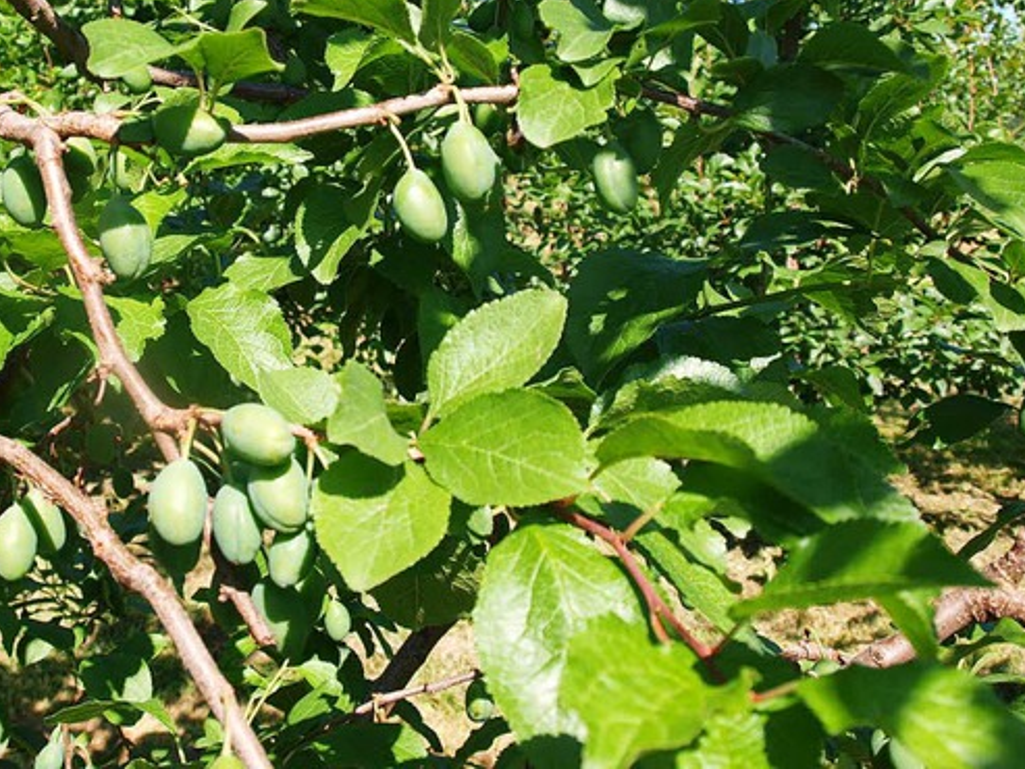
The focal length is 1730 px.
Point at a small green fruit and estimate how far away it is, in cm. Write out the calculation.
Pixel: (179, 504)
Edges: (177, 545), (181, 458)
Size in pixels = √((181 - 177)² + (545 - 458)²) = 87 px
True size ≈ 3.2 cm
Depth = focal length · true size / size in pixels = 1730 · 3.2 / 87 = 63.6 cm
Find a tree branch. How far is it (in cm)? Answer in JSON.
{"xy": [63, 227], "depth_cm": 61.1}
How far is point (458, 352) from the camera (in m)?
0.631
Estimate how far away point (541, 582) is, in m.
0.556
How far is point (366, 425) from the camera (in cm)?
56.6
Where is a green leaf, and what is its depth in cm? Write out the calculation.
Pixel: (772, 452)
Edges: (618, 427), (913, 510)
Size in pixels = √((913 - 618)² + (510 - 427)²) = 306 px
True size ≈ 9.4 cm
Depth = focal length · true size / size in pixels = 1730 · 9.4 / 306 = 53.1 cm
